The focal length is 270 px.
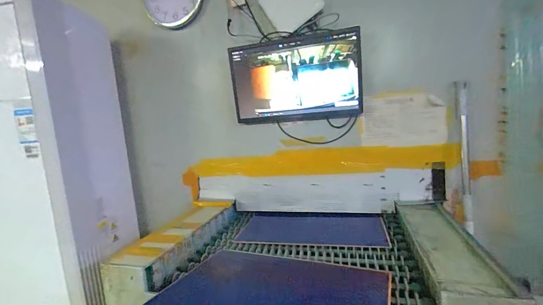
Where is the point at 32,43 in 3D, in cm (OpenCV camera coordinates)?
(-80.9, -36.8, 92.2)

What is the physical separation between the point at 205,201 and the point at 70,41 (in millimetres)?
907

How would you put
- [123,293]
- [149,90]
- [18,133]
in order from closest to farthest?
[123,293] → [18,133] → [149,90]

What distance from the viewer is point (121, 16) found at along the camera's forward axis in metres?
1.360

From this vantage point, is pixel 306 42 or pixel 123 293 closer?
pixel 123 293

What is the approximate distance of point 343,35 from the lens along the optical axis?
993mm

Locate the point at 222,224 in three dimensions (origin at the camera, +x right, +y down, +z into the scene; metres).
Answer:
(-0.205, 0.305, 1.146)

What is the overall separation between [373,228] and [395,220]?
3.41 inches

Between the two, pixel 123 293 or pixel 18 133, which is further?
pixel 18 133

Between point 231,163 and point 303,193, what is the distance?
34.5cm

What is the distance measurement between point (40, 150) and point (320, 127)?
3.344ft

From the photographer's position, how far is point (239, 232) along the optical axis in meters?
1.137

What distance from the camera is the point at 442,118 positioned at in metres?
0.976

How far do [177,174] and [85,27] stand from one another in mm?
865

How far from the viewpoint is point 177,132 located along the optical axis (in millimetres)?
1617

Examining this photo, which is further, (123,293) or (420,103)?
(420,103)

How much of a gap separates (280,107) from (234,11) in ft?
1.545

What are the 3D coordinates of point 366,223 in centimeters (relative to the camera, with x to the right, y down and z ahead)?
(38.0, 28.2, 108.7)

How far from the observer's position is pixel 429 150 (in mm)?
1029

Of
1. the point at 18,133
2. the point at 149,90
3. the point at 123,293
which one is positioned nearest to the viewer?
the point at 123,293

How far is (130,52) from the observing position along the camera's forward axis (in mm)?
1439

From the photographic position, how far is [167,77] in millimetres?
1458

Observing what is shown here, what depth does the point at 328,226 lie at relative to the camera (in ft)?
3.679
